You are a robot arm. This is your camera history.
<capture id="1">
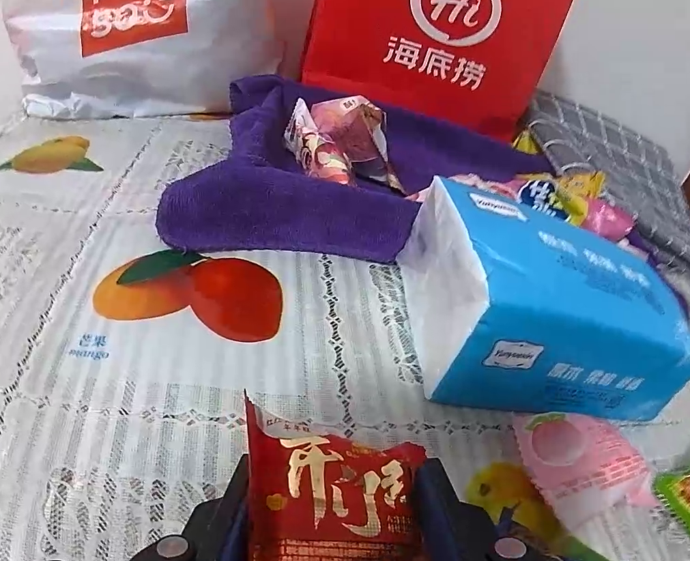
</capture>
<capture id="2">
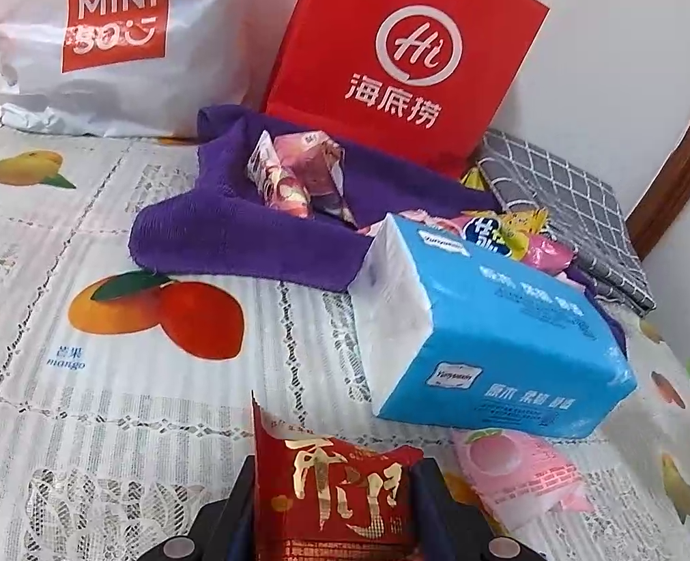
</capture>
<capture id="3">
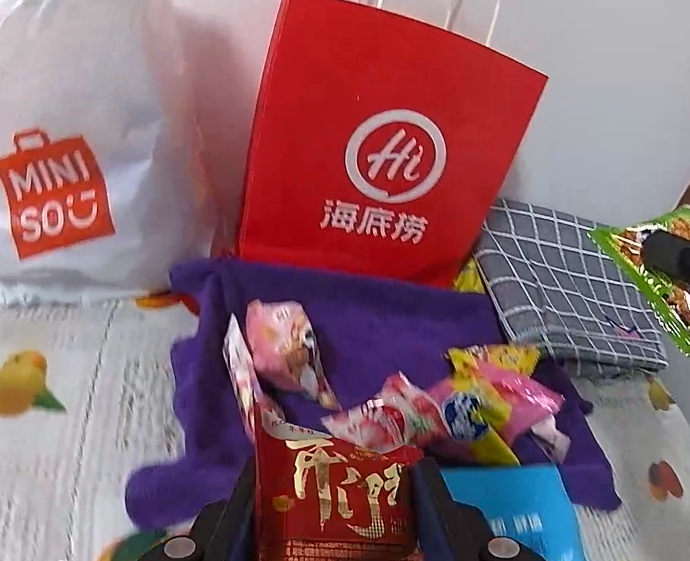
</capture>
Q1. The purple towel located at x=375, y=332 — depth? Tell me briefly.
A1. The purple towel located at x=375, y=332 sits about 39 centimetres away.

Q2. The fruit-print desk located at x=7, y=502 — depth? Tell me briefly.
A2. Around 17 centimetres.

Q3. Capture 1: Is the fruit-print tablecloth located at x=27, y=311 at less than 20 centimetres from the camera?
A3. Yes

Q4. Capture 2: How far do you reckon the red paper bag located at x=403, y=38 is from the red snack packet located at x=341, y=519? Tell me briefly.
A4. Somewhere around 40 centimetres.

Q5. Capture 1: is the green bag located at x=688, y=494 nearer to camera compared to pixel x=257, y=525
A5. No

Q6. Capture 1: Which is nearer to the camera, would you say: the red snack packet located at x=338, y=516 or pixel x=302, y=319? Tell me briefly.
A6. The nearer one is the red snack packet located at x=338, y=516.

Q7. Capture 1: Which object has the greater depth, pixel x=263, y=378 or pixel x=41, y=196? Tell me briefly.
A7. Pixel x=41, y=196.

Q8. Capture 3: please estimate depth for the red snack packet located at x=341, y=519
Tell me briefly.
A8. 9 centimetres or so.

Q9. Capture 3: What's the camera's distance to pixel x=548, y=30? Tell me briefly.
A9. Somewhere near 38 centimetres.

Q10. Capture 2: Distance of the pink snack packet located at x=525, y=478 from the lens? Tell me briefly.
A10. Around 15 centimetres.

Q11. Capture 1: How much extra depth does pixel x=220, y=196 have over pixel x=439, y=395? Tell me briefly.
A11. The gap is 3 centimetres.

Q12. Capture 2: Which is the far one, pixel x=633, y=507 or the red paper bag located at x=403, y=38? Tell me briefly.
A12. It's the red paper bag located at x=403, y=38.

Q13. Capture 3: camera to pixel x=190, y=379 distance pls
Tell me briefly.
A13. Estimated at 25 centimetres.

